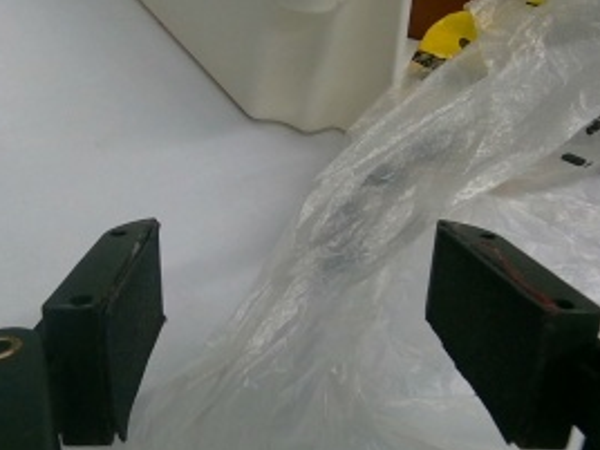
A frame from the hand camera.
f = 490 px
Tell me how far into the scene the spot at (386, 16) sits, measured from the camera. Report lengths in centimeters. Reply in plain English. The estimated depth of the spot at (386, 16) from the camera is 14.6 cm.
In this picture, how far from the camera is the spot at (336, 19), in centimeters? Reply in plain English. Along the camera's viewing axis, the spot at (336, 19) is 14.9 cm out.
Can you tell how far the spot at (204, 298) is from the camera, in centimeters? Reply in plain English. In this image, the depth of the spot at (204, 298) is roughly 13.2 cm.
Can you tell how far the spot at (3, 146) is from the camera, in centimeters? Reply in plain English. The spot at (3, 146) is at a depth of 15.3 cm.
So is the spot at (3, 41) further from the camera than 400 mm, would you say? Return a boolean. false
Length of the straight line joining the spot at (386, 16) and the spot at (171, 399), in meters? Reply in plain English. A straight line from the spot at (386, 16) to the spot at (171, 399) would be 0.121 m long.
